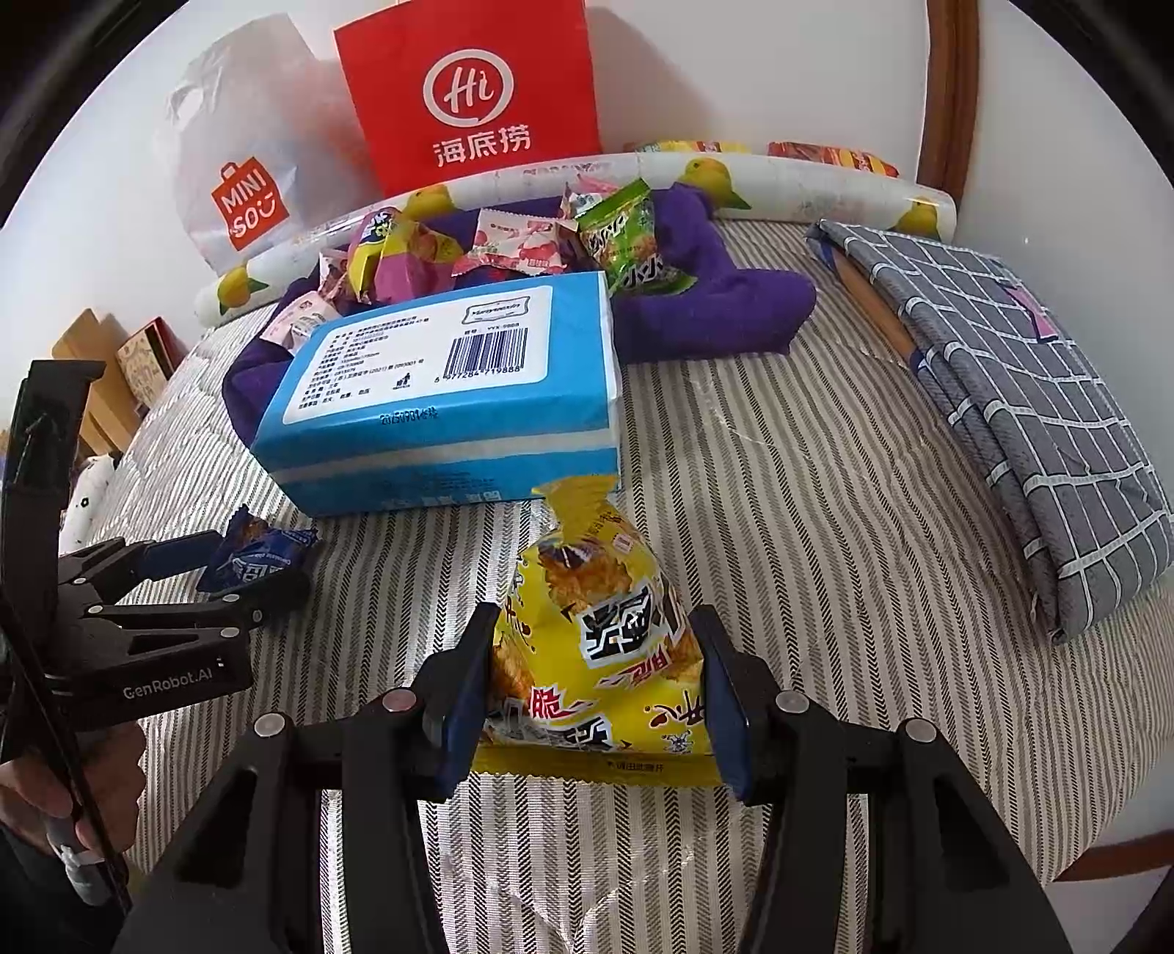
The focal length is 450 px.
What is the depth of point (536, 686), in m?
0.091
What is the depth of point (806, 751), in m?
0.062
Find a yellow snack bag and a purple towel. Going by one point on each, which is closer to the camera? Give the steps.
Yellow snack bag: pixel (596, 654), depth ≈ 8.9 cm
Purple towel: pixel (735, 310), depth ≈ 20.5 cm
Depths: 8.9 < 20.5
Answer: yellow snack bag
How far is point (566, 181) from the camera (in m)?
0.315
